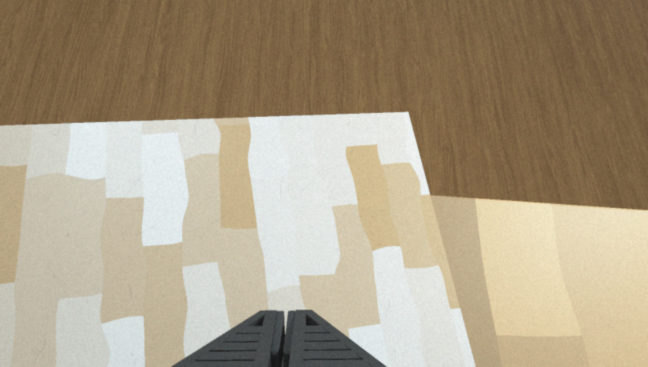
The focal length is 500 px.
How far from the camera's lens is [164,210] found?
0.308 m

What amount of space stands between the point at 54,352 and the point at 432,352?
21.0 cm

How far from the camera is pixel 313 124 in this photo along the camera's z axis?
13.97 inches

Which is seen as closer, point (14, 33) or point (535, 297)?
point (535, 297)

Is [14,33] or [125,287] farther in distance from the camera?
[14,33]

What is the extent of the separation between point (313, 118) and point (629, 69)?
1.837 meters

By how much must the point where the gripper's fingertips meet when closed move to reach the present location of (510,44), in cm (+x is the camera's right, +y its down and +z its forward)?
(65.9, -51.9, 160.7)

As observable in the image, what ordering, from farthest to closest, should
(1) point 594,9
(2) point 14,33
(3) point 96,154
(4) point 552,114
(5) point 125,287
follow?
1. (1) point 594,9
2. (4) point 552,114
3. (2) point 14,33
4. (3) point 96,154
5. (5) point 125,287

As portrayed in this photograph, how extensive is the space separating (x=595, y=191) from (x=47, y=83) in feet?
5.292

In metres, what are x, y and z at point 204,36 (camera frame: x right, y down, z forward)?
(-0.364, -0.448, 1.525)

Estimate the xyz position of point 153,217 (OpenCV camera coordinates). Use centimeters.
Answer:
(-10.4, 2.1, 30.5)

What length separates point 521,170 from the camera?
4.950ft

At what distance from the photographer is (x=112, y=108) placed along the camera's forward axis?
4.471 feet

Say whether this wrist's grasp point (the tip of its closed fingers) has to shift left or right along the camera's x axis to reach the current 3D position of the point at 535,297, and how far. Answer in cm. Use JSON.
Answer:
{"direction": "right", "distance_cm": 14.7}

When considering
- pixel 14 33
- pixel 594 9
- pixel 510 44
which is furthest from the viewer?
pixel 594 9

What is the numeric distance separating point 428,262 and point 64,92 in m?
1.325

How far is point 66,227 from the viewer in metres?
0.293

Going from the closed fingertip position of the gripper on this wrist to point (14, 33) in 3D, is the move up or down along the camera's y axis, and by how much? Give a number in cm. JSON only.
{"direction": "up", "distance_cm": 46.1}

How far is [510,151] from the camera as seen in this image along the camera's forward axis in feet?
5.028

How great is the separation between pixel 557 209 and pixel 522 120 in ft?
4.394

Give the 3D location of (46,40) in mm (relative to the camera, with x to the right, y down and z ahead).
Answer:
(-787, -407, 1422)

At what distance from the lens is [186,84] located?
1.437m

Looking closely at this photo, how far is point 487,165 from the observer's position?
1.494 metres

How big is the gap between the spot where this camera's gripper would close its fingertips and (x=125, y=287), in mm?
185

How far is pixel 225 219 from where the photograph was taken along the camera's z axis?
312mm

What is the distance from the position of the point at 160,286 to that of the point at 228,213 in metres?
0.059

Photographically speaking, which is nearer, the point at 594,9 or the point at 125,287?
the point at 125,287
